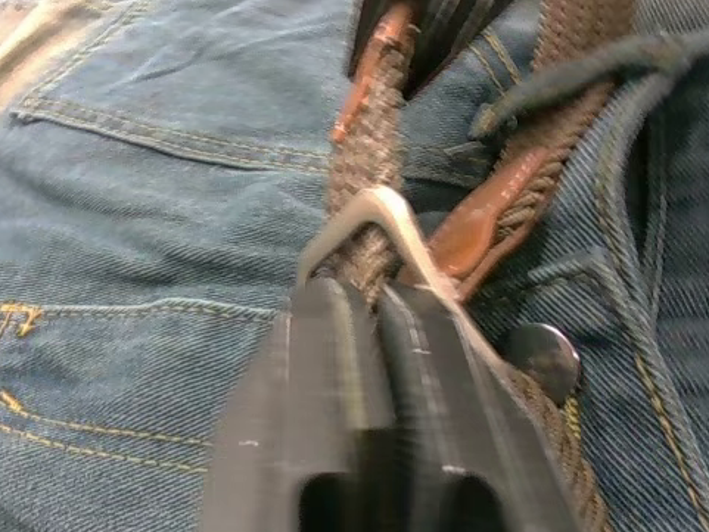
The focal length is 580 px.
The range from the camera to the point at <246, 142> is 0.206 m.
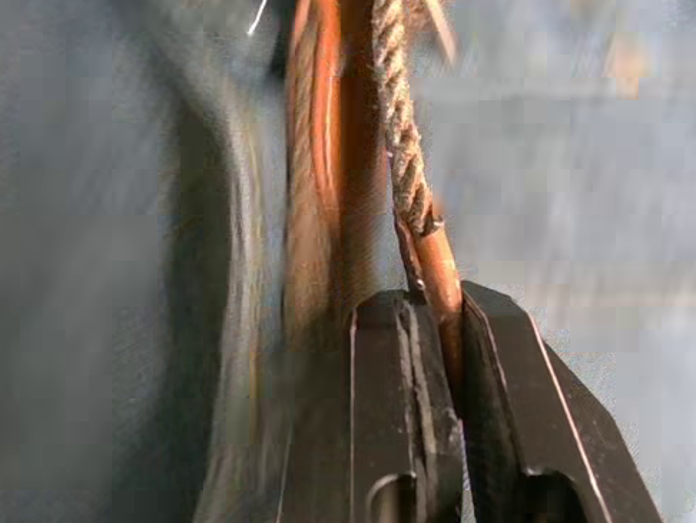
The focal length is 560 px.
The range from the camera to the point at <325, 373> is 0.070 m.
